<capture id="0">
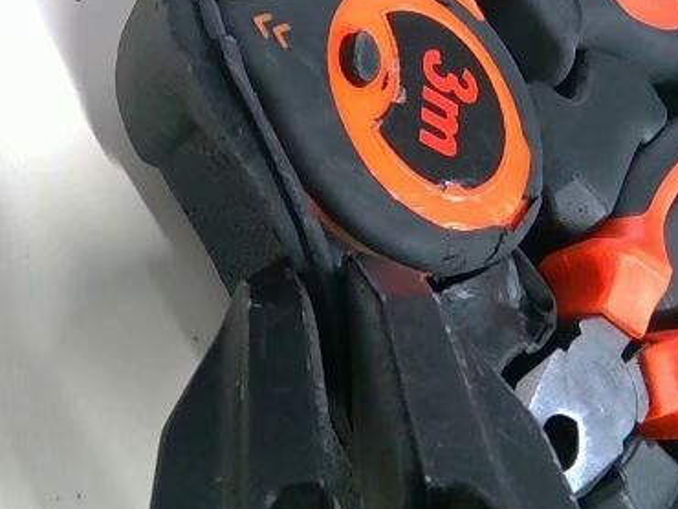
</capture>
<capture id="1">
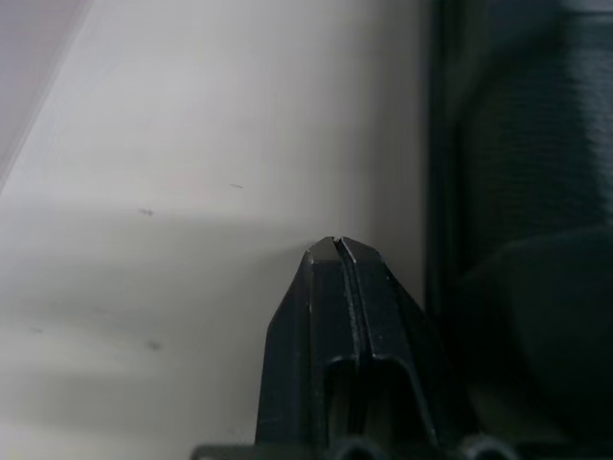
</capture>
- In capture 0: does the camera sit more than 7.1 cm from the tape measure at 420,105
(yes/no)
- Yes
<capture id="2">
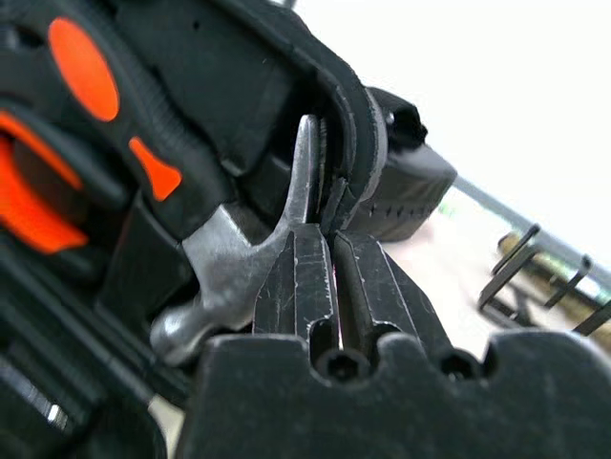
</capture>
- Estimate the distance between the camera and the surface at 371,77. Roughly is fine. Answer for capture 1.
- About 12 cm
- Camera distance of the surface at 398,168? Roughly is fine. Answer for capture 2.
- About 32 cm
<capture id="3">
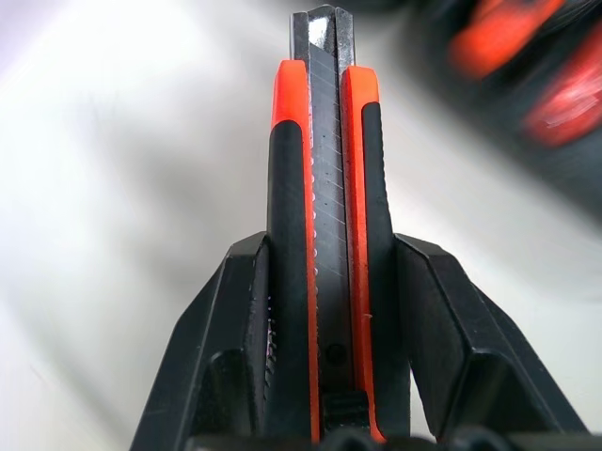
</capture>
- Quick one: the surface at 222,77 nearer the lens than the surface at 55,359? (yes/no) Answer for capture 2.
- Yes
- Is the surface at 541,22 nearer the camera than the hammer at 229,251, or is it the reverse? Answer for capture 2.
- The hammer at 229,251
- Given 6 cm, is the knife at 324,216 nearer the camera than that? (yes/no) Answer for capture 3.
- No
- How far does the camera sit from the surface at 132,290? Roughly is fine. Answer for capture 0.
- About 11 cm
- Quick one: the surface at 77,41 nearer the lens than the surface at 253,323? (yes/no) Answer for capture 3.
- No
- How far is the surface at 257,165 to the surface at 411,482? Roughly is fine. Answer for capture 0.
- About 5 cm
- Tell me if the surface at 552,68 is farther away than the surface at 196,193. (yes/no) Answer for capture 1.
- No
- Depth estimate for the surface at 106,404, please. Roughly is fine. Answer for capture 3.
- About 14 cm
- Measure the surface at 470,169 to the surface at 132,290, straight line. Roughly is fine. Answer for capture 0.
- About 6 cm
